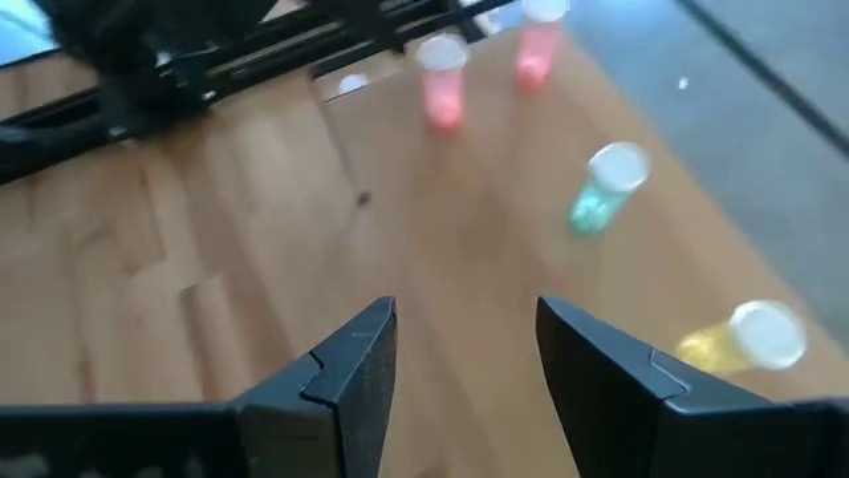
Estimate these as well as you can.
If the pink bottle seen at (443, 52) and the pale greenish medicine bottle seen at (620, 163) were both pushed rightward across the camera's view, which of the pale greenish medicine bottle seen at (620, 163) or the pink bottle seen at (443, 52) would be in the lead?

The pale greenish medicine bottle.

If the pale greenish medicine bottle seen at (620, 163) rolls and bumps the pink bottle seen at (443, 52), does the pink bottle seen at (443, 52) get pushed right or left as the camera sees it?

Left.

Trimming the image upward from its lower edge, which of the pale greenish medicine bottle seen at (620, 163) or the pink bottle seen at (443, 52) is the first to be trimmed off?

The pale greenish medicine bottle.

